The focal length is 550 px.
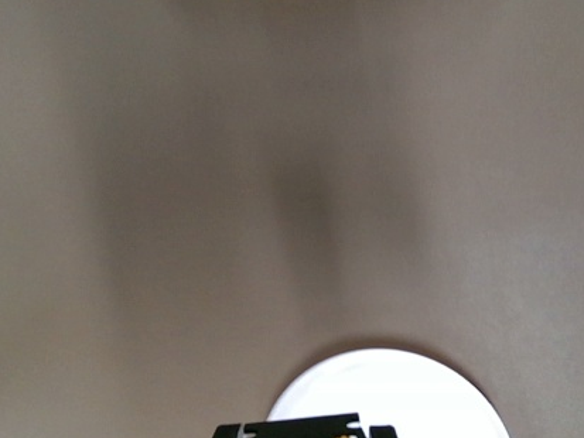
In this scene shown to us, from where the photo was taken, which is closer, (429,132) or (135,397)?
(429,132)

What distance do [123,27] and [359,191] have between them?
0.23 metres

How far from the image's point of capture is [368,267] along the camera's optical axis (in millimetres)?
396

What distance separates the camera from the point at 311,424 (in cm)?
14.8

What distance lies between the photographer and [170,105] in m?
0.44

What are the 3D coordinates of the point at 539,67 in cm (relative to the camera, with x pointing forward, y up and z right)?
(37.0, 10.5, 17.1)

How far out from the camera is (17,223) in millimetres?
472

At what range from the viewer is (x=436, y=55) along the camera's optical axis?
38.8 cm

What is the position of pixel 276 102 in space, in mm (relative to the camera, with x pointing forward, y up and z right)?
(418, 87, -11)

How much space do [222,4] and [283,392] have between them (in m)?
0.30

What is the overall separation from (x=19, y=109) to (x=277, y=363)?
0.976ft

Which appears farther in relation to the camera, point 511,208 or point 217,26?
point 217,26

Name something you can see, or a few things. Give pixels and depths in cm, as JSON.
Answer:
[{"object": "plate", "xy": [396, 400], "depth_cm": 38.2}]

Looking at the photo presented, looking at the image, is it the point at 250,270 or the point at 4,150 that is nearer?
the point at 250,270

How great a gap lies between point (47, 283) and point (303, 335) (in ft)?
0.72

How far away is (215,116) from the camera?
430mm

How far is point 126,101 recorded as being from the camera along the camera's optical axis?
1.476 ft

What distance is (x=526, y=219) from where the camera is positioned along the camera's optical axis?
368mm
